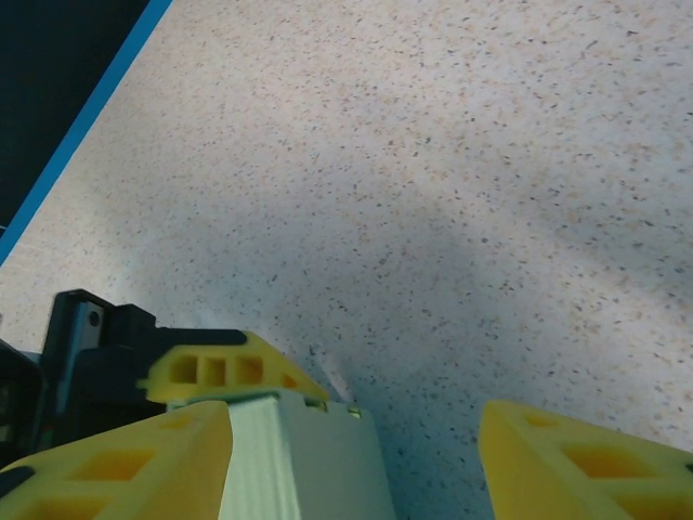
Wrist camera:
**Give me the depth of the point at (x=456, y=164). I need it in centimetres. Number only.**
25.9

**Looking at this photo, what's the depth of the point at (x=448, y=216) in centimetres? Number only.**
25.3

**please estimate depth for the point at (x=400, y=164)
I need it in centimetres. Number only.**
28.0

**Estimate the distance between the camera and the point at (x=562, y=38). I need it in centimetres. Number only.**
24.7

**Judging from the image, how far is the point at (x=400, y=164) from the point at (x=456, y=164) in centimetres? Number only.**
3.8

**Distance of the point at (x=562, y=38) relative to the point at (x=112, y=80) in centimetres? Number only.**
54.8

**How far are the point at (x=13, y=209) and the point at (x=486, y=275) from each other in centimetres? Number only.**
66.5

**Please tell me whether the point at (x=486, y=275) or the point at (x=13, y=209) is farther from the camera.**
point at (x=13, y=209)

